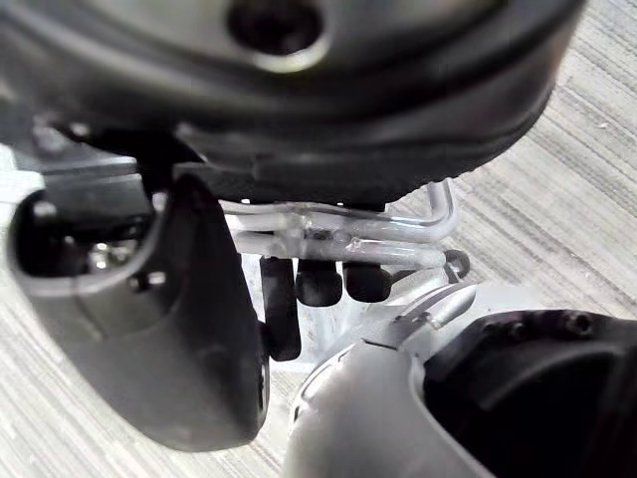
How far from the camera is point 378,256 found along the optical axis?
4.24 inches

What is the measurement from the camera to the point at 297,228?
99 mm

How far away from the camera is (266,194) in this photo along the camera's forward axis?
72 mm

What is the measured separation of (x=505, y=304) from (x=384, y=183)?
8.2 cm

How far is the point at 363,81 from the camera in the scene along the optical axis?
0.146 feet

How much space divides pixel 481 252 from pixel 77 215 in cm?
66.0

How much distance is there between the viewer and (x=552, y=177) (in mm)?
551

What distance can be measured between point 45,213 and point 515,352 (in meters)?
0.117

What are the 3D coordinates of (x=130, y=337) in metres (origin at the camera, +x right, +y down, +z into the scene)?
(-0.035, 0.017, 0.054)

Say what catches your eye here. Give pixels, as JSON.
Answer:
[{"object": "wire handles", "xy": [397, 227]}]

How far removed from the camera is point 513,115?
0.054 meters

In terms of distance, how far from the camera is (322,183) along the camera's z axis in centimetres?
6.3

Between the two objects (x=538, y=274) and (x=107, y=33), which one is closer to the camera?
(x=107, y=33)

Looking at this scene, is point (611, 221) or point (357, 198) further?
point (611, 221)

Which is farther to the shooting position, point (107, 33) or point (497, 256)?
point (497, 256)

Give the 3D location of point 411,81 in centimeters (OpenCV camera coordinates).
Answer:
(1.3, -2.4, 4.5)

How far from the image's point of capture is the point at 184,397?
0.227 feet

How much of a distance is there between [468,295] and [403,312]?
0.088 ft
